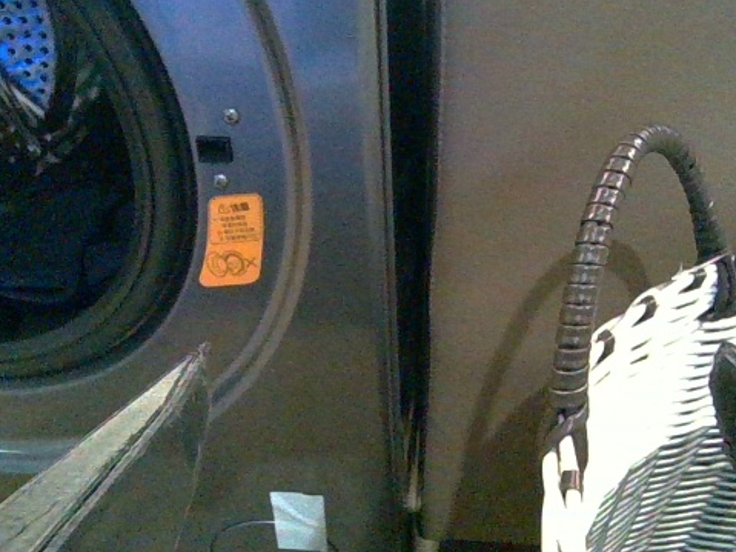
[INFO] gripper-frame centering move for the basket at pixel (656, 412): right by 128 millimeters, down by 172 millimeters
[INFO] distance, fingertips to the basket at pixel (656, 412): 262 millimeters
